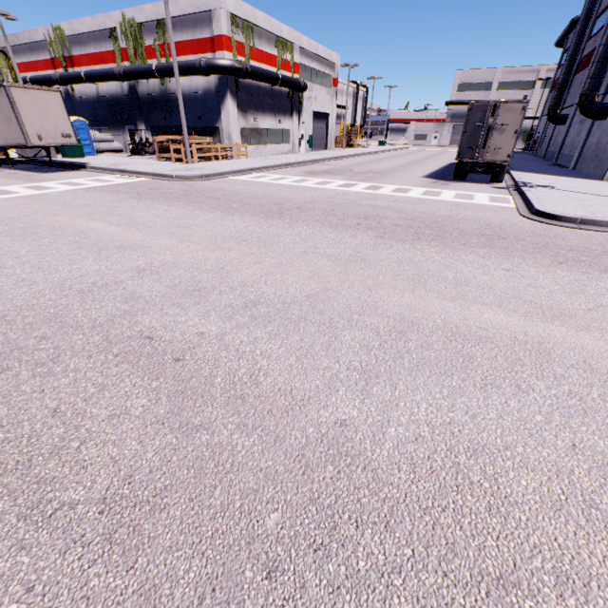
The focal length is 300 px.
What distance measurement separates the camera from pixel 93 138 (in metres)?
30.2

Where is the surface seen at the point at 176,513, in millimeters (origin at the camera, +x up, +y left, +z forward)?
(-1503, 917, 2182)

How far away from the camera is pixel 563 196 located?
1287 centimetres

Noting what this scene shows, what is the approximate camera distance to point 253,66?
2519 centimetres

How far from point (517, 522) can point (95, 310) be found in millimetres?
5455

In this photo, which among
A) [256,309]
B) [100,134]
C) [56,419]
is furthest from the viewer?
[100,134]

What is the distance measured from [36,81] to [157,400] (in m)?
47.8

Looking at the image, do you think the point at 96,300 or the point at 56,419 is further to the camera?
the point at 96,300

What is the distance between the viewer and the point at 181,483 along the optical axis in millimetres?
2369

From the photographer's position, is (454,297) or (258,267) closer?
(454,297)

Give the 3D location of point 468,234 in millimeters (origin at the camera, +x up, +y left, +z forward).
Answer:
(1961, -4630, 8539)

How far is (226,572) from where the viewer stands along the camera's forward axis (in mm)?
1896

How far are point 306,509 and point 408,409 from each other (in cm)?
139

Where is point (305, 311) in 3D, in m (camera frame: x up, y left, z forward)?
(-0.11, -0.02, 4.68)

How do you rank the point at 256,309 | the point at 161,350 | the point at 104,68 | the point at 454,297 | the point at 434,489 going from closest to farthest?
the point at 434,489, the point at 161,350, the point at 256,309, the point at 454,297, the point at 104,68

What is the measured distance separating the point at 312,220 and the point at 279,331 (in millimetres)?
6071

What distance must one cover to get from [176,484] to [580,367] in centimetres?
457

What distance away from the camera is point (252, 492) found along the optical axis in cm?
232

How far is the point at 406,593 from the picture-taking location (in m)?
1.83

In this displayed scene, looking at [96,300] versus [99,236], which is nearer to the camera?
[96,300]

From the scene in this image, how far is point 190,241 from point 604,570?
313 inches

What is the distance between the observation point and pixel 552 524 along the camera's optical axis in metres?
2.17

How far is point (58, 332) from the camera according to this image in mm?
4059
